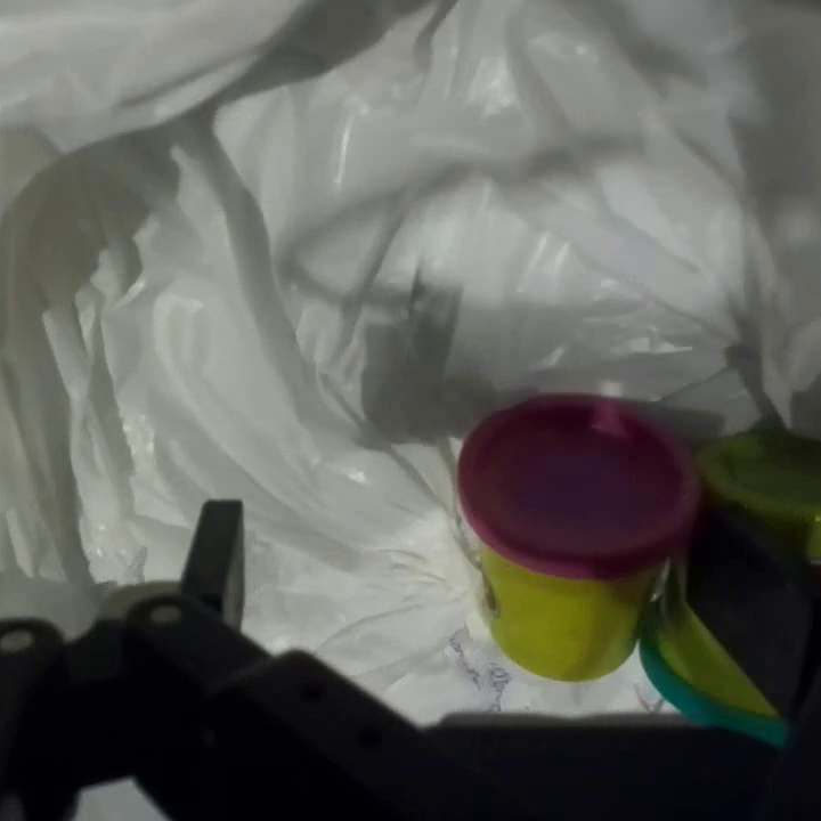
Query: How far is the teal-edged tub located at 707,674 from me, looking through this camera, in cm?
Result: 18.7
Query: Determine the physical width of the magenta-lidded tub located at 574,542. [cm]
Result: 4.7
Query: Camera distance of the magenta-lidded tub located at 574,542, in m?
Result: 0.175
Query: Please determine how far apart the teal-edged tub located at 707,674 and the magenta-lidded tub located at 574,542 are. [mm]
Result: 48
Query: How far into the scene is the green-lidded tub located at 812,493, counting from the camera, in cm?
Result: 17.6
